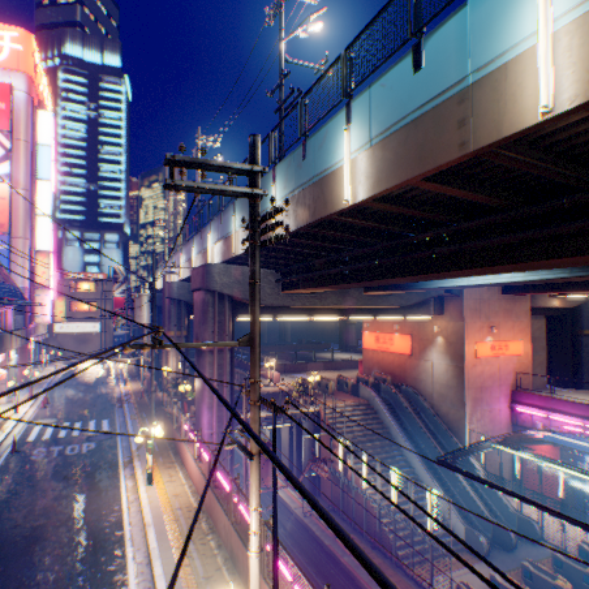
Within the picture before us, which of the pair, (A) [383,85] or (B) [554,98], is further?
(A) [383,85]

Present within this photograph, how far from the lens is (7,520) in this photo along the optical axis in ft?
44.6

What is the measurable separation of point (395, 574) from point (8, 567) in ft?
55.1

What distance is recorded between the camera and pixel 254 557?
24.4ft

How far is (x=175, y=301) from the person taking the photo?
34815mm

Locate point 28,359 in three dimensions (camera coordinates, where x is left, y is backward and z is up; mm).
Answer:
(24642, -37962, -5938)

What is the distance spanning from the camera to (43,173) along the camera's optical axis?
4009 cm

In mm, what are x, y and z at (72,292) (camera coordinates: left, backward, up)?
(33151, -61513, 335)

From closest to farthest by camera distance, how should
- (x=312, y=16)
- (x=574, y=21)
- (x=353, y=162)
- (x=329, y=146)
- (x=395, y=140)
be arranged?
(x=574, y=21) → (x=395, y=140) → (x=353, y=162) → (x=329, y=146) → (x=312, y=16)

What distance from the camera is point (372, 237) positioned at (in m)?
14.4

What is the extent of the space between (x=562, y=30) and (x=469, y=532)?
928 inches

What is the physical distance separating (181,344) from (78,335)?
62.6 m

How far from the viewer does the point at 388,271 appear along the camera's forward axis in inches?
570

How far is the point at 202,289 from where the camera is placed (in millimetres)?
22494

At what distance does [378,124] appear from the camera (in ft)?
30.3

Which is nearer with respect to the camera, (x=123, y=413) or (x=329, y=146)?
(x=329, y=146)

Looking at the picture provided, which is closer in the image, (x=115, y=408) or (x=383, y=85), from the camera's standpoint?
(x=383, y=85)

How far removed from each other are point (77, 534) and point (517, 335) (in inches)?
1151

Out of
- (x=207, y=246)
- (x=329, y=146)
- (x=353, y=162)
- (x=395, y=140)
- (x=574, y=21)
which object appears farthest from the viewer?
(x=207, y=246)

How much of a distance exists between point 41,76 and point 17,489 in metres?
43.7

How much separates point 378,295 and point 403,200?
15.8 meters

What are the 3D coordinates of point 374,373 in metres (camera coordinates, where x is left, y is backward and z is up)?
(-6.95, -36.27, -6.82)

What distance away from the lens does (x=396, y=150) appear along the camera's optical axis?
343 inches
